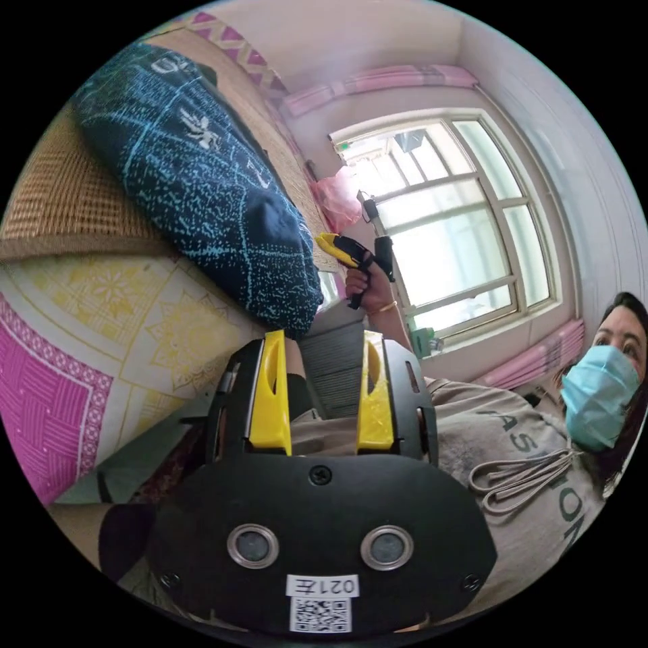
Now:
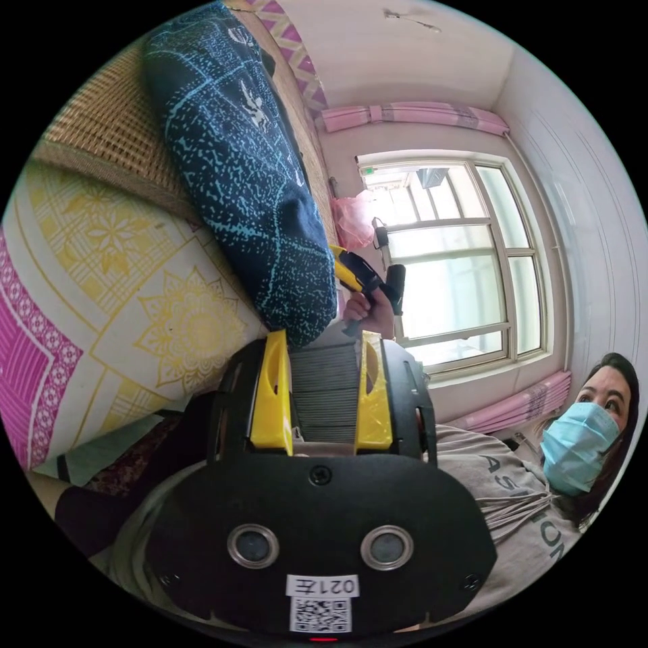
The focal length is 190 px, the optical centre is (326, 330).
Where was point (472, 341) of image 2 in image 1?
[481, 298]
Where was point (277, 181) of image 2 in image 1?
[236, 195]
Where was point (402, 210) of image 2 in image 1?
[389, 178]
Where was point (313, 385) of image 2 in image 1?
[331, 367]
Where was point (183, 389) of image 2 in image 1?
[194, 389]
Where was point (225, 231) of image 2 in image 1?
[198, 255]
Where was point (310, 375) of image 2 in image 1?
[326, 358]
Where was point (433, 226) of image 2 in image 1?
[422, 189]
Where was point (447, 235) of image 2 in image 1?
[438, 196]
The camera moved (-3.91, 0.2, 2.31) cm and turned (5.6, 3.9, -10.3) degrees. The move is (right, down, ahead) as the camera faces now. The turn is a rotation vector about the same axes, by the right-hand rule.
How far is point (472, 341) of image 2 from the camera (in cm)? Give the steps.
Same point in image 1: (481, 298)
Lens distortion: too large to triangulate
Estimated depth: about 194.4 cm
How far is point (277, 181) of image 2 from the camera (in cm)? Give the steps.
Same point in image 1: (236, 195)
Lens distortion: too large to triangulate
Estimated depth: about 17.7 cm
